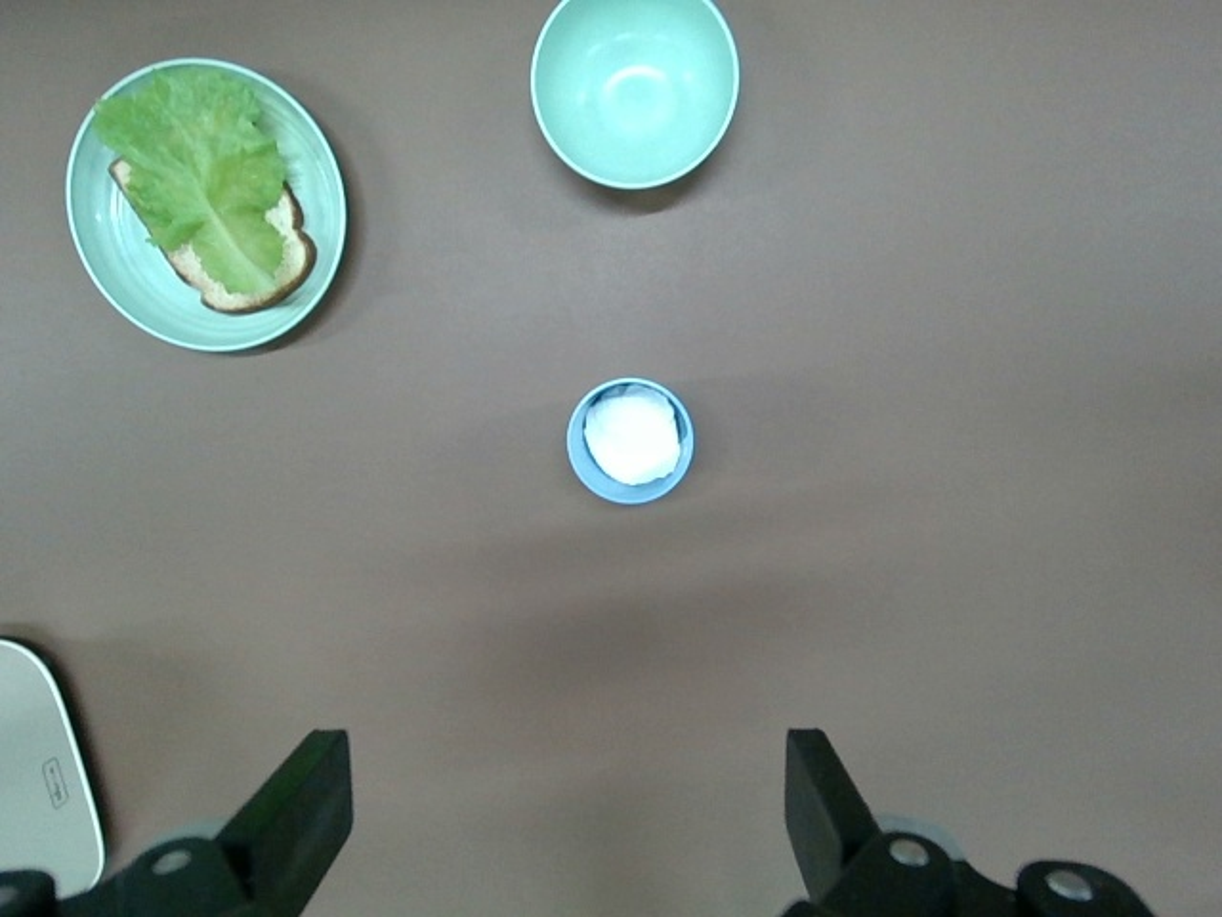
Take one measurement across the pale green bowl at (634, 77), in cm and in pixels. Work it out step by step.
Actual size ~ 13.5 cm
Opposite edges: (531, 94), (737, 94)
Apparent size = 737 - 531 = 206 px
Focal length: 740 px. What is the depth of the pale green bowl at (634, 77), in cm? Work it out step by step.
Depth = focal length * actual size / apparent size = 740 * 13.5 / 206 = 48.5 cm
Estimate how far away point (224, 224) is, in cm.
50.8
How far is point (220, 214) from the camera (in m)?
0.51
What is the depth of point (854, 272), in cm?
54.2
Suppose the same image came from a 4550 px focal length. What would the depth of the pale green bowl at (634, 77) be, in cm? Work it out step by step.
Depth = focal length * actual size / apparent size = 4550 * 13.5 / 206 = 298.2 cm
